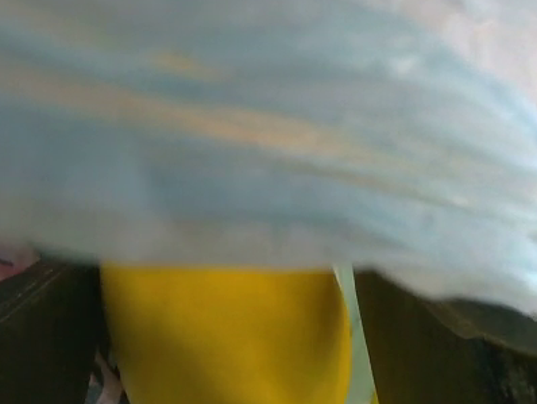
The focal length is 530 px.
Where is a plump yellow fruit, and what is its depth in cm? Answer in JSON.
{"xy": [234, 358], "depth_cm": 12.8}
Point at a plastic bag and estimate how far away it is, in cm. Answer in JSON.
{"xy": [197, 52], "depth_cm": 15.0}
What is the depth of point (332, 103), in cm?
17.3
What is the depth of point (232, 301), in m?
0.13
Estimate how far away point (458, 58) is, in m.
0.20
